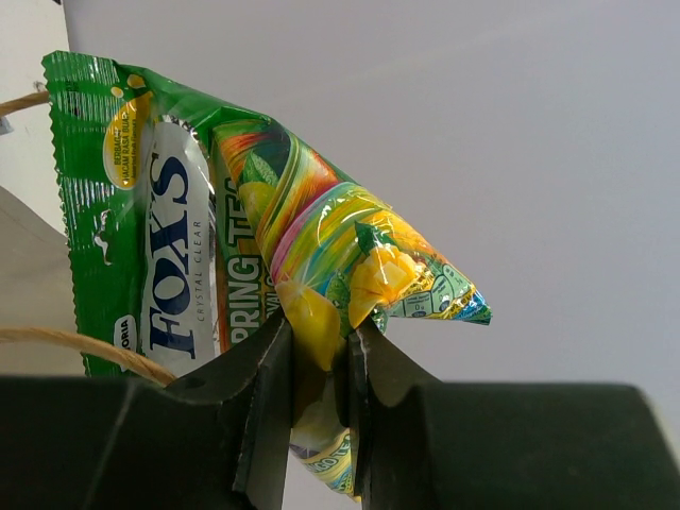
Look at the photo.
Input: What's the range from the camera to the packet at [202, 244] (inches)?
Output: I'd say 5.4 in.
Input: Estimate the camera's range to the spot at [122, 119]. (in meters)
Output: The depth is 0.135 m.
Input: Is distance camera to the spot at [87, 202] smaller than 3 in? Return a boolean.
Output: False
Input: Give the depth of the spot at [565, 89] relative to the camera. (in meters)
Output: Somewhere near 0.452 m.
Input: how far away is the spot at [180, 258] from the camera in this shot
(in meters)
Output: Looks like 0.139 m.
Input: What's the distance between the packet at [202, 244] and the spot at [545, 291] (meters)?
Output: Roughly 0.414 m.
